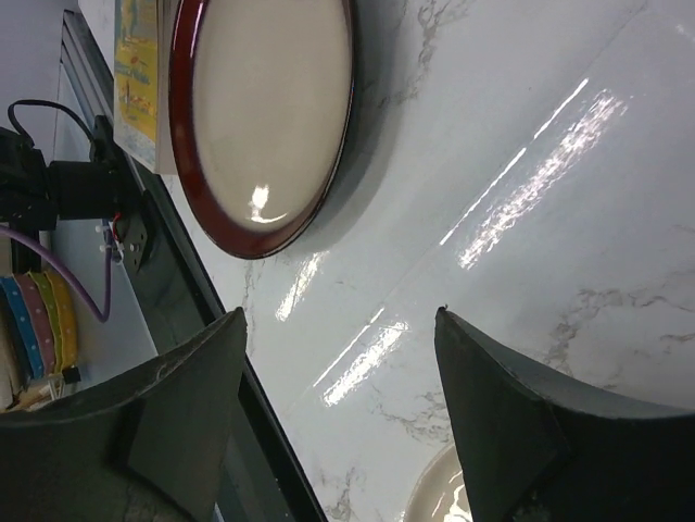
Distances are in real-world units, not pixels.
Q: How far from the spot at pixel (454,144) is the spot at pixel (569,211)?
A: Roughly 5.4 cm.
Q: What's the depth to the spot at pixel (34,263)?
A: Around 81.0 cm.
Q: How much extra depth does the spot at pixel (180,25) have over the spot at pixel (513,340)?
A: 13.4 cm.
